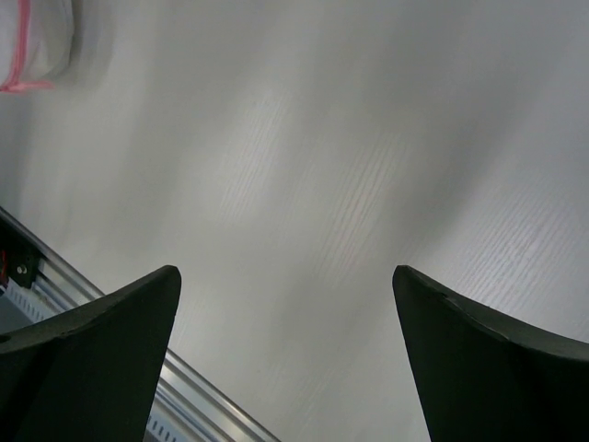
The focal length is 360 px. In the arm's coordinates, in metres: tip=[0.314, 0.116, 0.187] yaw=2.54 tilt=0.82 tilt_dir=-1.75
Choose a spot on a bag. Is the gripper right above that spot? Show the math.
Bag: pixel (35, 27)
Spot straight below the gripper: (370, 221)
Gap right in the image ≈ -0.336 m
Gap up in the image ≈ 0.185 m
Image right, in the arm's axes = (cos(yaw), sin(yaw)) = (cos(2.54), sin(2.54)) = (-0.824, 0.566)
Image up, in the arm's axes = (-sin(yaw), cos(yaw)) = (-0.566, -0.824)
Move = gap right · image right + gap up · image up = -0.336 · (-0.824, 0.566) + 0.185 · (-0.566, -0.824) = (0.172, -0.343) m
New position = tip + move = (0.314, 0.116) + (0.172, -0.343) = (0.486, -0.227) m
Length of the move = √(0.172² + (-0.343)²) = 0.384 m
Lined up (within 0.02 m)? 0.384 ≥ 0.02, so no
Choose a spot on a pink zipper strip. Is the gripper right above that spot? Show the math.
Pink zipper strip: pixel (17, 68)
Spot straight below the gripper: (370, 221)
Gap right in the image ≈ -0.358 m
Gap up in the image ≈ 0.145 m
Image right, in the arm's axes = (cos(yaw), sin(yaw)) = (cos(2.54), sin(2.54)) = (-0.824, 0.566)
Image up, in the arm's axes = (-sin(yaw), cos(yaw)) = (-0.566, -0.824)
Move = gap right · image right + gap up · image up = -0.358 · (-0.824, 0.566) + 0.145 · (-0.566, -0.824) = (0.213, -0.322) m
New position = tip + move = (0.314, 0.116) + (0.213, -0.322) = (0.527, -0.206) m
Length of the move = √(0.213² + (-0.322)²) = 0.386 m
Lined up (within 0.02 m)? 0.386 ≥ 0.02, so no
